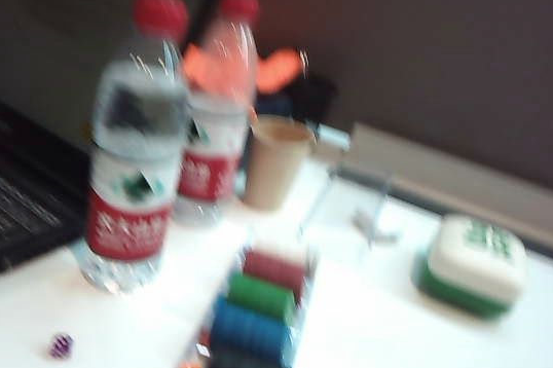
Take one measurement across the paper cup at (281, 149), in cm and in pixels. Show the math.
True size ≈ 10.6 cm
Edge pixels: (274, 209), (285, 118)
Apparent size = √((285 - 274)² + (209 - 118)²) = 92 px
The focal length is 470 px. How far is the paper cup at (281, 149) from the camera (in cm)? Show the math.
Distance = focal length · true size / apparent size = 470 · 10.6 / 92 = 54.2 cm
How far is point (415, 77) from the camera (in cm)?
67.8
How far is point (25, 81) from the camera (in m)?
0.495
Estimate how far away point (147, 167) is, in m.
0.319
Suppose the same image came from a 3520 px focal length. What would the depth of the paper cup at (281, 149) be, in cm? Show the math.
Distance = focal length · true size / apparent size = 3520 · 10.6 / 92 = 405.6 cm
